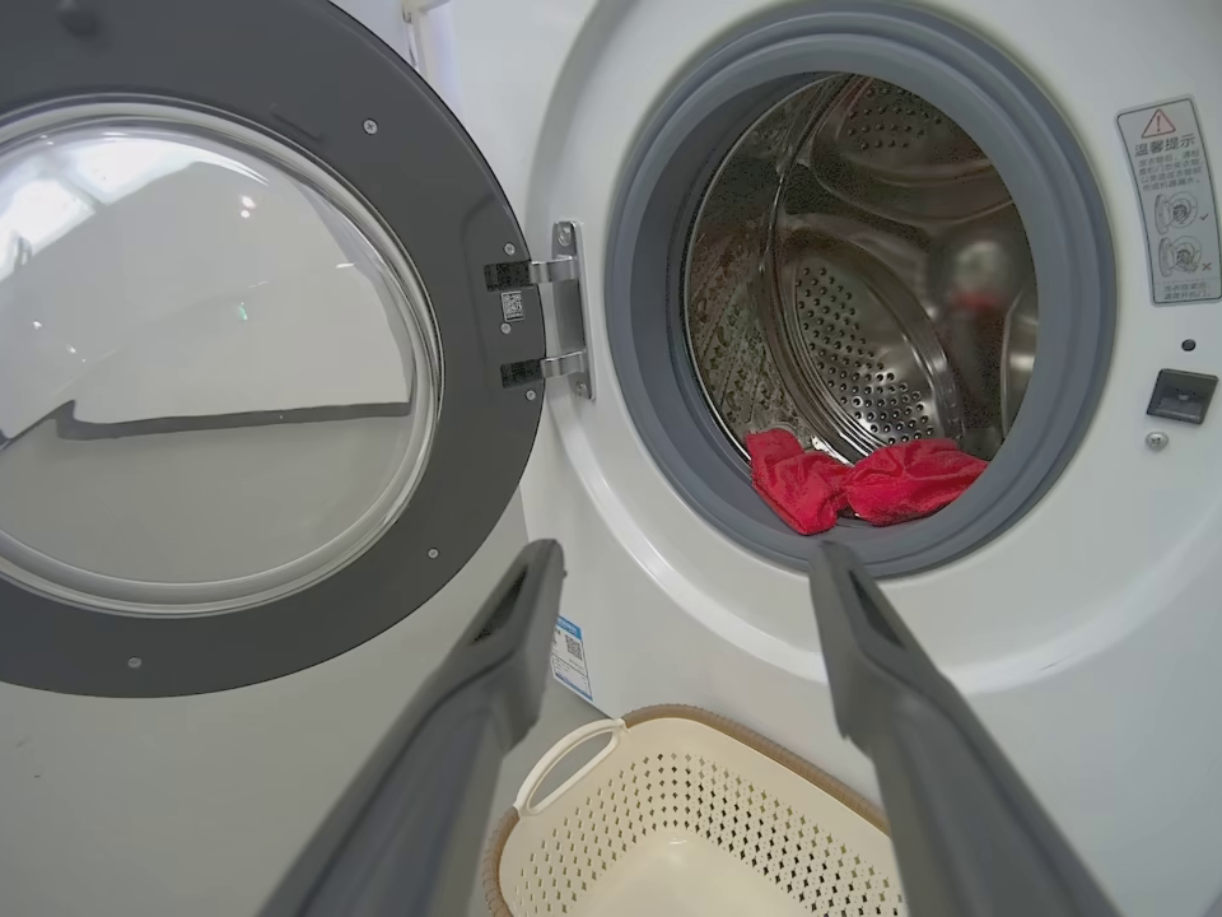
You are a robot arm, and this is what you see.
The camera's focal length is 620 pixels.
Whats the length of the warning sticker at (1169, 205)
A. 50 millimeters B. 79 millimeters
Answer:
B
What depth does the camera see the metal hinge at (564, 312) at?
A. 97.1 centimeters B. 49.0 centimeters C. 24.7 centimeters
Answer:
B
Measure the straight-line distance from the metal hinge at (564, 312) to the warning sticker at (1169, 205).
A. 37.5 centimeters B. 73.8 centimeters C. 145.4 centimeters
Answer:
A
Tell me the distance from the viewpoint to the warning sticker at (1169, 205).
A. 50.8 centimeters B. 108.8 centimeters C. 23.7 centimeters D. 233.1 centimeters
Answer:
C
